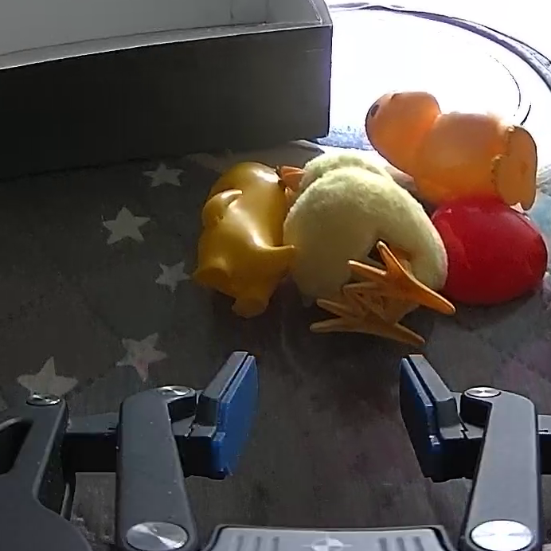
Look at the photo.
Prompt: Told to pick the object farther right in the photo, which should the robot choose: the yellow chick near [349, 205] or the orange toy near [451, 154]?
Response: the orange toy

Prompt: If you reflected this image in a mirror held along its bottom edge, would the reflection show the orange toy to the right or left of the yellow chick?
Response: right

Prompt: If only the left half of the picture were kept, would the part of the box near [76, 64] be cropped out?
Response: no

